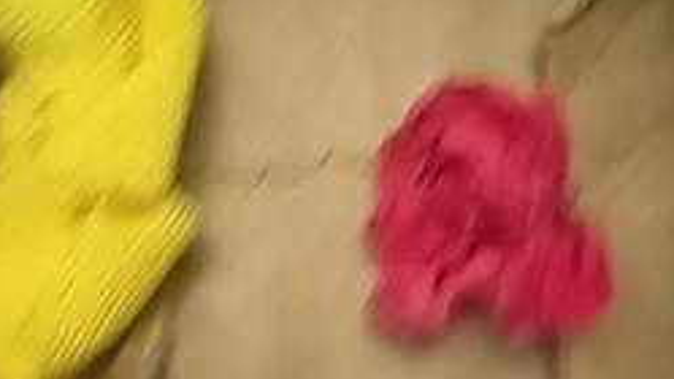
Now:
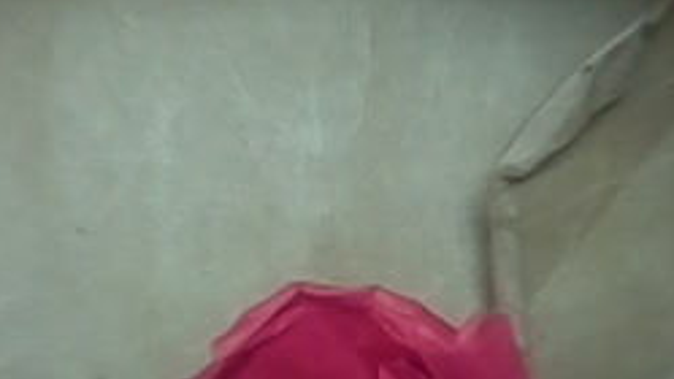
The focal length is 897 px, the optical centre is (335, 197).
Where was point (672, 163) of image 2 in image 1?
[643, 24]
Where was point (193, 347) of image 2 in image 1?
[382, 129]
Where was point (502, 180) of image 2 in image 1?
[548, 33]
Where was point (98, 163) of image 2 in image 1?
[326, 31]
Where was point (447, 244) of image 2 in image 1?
[519, 72]
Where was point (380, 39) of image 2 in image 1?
out of view
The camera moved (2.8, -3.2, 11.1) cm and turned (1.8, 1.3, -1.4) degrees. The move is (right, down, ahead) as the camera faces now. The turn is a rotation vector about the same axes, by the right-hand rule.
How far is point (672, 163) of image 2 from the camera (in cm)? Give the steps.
In image 1: (643, 24)
Lens distortion: small
Corrected for the turn = (643, 24) rotated by (-1.8, -1.3, 1.4) degrees = (623, 61)
Parallax in y = 61 − 163 = -102 px
Pixels from centre = 61 − 197 = -136 px
Depth = (focal length × move down − pixels from centre × move ahead) ÷ parallax = (897 × (-3.2) − (-136) × 11.1) ÷ (-102) = (-2870.4 − (-1509.6)) ÷ (-102) = -1360.8 ÷ (-102) = 13.3 cm
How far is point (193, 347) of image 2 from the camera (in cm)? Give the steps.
In image 1: (382, 129)
Lens distortion: small
Corrected for the turn = (382, 129) rotated by (-1.8, -1.3, 1.4) degrees = (363, 158)
Parallax in y = 158 − 347 = -189 px
Pixels from centre = 158 − 197 = -39 px
Depth = (focal length × move down − pixels from centre × move ahead) ÷ parallax = (897 × (-3.2) − (-39) × 11.1) ÷ (-189) = (-2870.4 − (-432.9)) ÷ (-189) = -2437.5 ÷ (-189) = 12.9 cm
